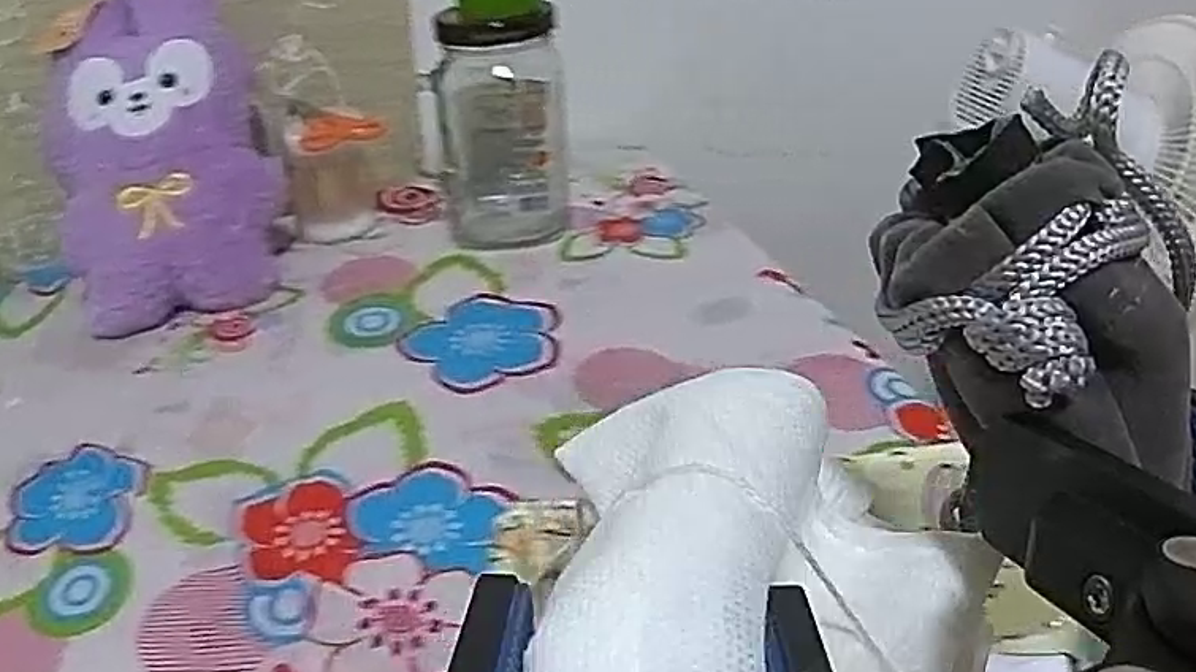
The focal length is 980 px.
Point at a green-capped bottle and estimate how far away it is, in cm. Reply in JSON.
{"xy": [496, 103], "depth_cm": 54.6}
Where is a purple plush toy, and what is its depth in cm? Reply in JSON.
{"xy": [162, 151], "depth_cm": 50.5}
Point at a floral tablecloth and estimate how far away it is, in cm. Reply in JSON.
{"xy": [114, 515], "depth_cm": 38.7}
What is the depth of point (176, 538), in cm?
37.6
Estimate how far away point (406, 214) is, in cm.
64.5
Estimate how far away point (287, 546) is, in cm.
37.4
